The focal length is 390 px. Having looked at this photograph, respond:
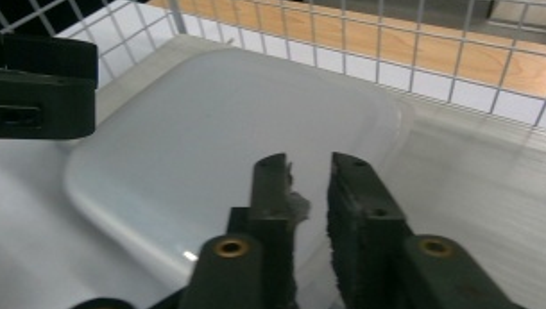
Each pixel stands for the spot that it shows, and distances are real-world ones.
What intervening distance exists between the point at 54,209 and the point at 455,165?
0.253 meters

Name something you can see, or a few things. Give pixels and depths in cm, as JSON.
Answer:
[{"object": "container", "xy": [230, 145], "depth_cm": 16.7}]

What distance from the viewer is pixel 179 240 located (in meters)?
0.138

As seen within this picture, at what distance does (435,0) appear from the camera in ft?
5.053

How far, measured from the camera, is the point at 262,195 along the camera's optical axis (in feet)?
0.282

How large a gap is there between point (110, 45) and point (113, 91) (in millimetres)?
107

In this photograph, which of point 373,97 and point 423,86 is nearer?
point 373,97

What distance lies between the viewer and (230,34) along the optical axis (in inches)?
14.69

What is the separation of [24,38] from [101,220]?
0.326ft

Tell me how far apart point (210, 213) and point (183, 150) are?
1.41 inches

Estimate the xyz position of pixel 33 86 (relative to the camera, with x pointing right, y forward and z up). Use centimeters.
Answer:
(-8.4, 13.8, 2.4)

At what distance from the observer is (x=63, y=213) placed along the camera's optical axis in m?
0.257

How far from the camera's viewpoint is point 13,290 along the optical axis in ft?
0.729

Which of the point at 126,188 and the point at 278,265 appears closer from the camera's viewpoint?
the point at 278,265

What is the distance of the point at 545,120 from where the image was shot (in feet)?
0.771

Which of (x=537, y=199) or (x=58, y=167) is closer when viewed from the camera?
(x=537, y=199)

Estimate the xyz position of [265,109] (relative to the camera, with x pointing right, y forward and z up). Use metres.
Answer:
(-0.003, 0.179, 0.020)

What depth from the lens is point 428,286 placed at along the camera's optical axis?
0.055 metres
